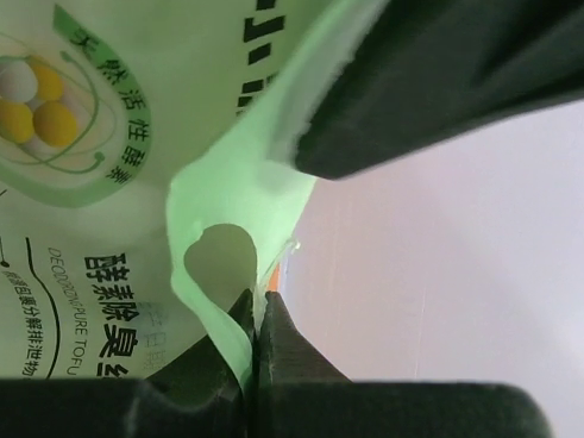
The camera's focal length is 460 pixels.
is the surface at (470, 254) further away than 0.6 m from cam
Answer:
yep
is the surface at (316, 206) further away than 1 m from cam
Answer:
nope
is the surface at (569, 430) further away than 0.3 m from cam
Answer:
yep
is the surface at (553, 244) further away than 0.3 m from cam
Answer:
yep
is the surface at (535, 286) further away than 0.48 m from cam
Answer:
yep
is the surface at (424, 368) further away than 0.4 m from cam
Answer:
yep
